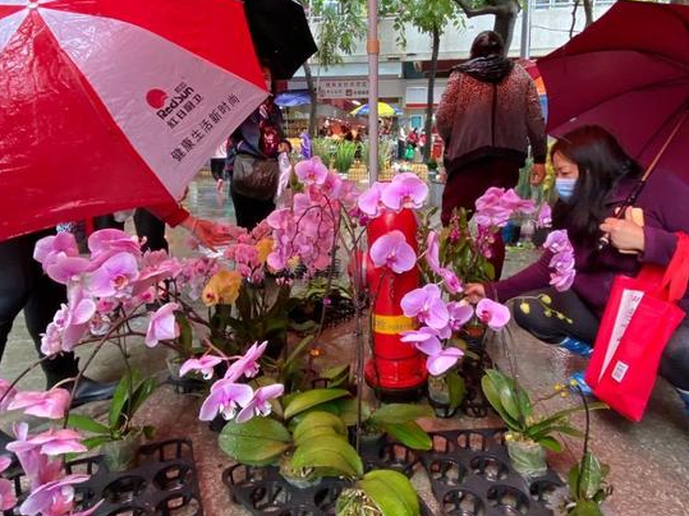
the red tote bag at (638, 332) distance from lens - 1.46 meters
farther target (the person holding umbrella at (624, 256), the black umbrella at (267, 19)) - The black umbrella
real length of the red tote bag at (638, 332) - 0.46 meters
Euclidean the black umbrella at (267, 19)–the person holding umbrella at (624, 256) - 1.92 meters
